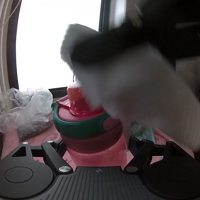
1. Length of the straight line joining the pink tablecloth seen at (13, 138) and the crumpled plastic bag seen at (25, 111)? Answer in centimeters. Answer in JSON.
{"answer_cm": 9.5}
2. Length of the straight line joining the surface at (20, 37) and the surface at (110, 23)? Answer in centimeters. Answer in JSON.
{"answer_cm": 44.9}
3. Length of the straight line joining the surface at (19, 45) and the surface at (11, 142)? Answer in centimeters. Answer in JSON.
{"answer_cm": 41.6}
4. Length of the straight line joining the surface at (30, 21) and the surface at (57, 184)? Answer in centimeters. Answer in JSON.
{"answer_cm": 60.0}
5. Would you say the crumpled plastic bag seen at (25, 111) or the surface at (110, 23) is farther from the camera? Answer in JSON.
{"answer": "surface at (110, 23)"}
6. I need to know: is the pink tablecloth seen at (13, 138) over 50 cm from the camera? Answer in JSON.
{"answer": false}
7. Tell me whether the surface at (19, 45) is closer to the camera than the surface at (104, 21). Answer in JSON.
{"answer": true}
